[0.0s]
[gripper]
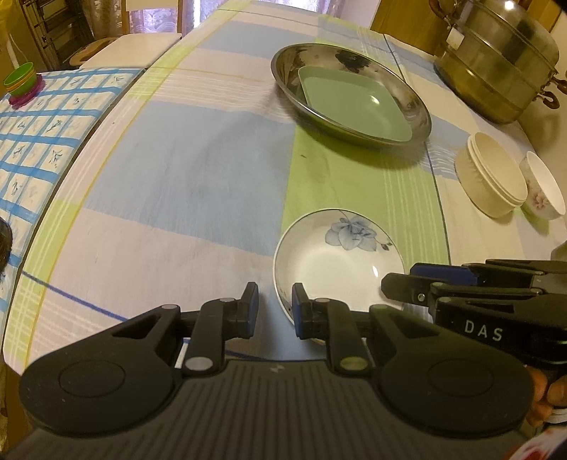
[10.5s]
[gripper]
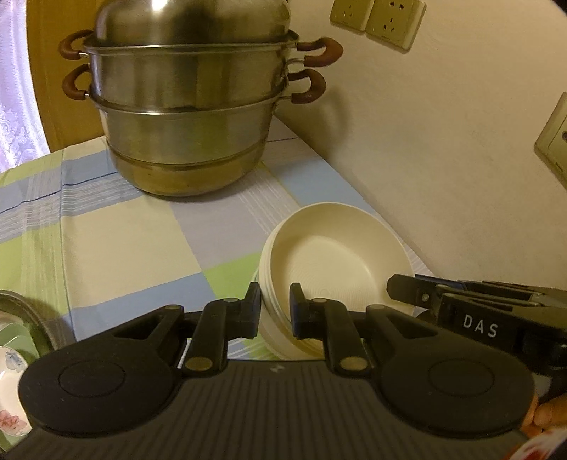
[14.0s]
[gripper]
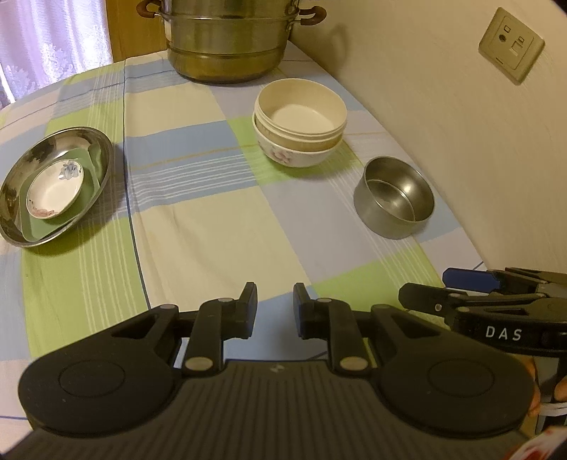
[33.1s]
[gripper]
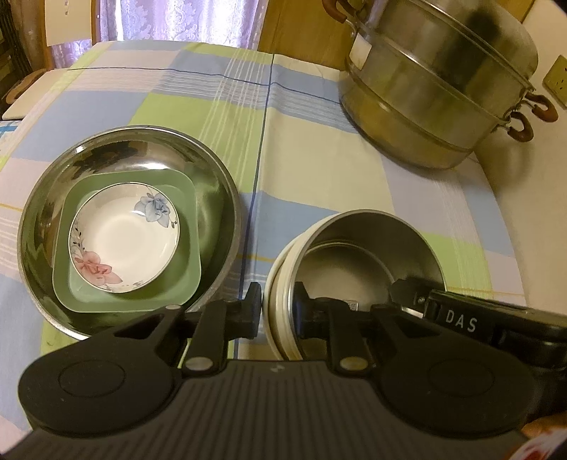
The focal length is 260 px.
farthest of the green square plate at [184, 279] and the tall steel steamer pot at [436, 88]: tall steel steamer pot
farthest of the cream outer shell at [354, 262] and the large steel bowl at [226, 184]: large steel bowl
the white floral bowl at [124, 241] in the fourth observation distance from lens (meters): 0.209
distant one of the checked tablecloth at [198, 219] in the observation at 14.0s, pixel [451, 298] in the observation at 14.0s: checked tablecloth at [198, 219] in the observation at 14.0s
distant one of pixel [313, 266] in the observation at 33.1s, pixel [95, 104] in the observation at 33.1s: pixel [95, 104] in the observation at 33.1s
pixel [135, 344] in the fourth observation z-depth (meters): 0.062
